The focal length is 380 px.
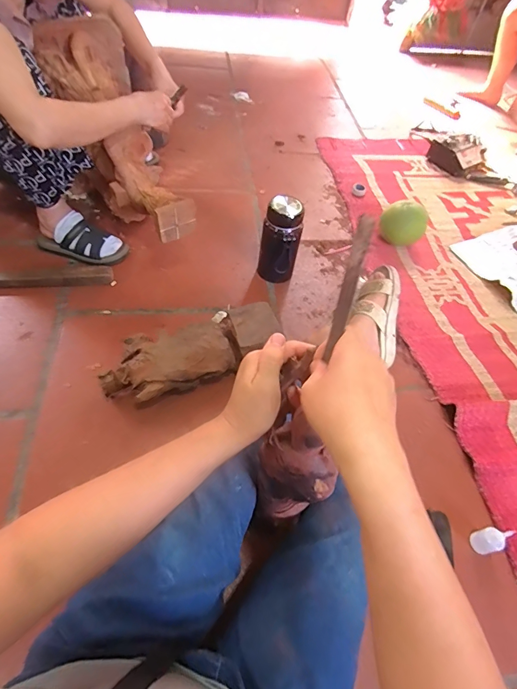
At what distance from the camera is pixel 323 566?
1.578 feet

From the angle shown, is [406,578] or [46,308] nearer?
[406,578]

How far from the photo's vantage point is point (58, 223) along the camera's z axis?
976 mm

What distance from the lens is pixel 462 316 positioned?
101.4cm

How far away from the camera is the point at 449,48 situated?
2105 millimetres

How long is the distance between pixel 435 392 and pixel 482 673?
2.313 ft

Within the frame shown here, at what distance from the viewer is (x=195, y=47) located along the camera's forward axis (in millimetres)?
1825

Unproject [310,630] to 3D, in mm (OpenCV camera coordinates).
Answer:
(60, 330, 443)

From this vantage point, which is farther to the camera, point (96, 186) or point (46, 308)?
point (96, 186)

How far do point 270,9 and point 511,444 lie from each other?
2.230m

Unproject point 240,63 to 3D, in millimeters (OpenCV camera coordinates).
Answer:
(-86, -1382, 1883)

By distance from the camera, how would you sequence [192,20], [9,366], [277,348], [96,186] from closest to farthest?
[277,348] < [9,366] < [96,186] < [192,20]

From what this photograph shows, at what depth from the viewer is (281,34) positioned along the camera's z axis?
191.7 centimetres

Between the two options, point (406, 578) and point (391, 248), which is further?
point (391, 248)

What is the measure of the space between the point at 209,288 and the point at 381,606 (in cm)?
85.5

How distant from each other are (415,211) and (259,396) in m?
0.956

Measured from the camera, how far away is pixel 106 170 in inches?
37.13

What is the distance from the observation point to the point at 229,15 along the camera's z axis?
189.2cm

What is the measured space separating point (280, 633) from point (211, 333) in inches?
20.77

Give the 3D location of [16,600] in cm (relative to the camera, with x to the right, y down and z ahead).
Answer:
(-18.3, 19.3, 28.9)

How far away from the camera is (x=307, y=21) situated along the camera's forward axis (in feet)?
6.417

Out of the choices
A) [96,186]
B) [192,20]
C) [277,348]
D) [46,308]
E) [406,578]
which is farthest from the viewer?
[192,20]

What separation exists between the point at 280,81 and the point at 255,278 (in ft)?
4.243
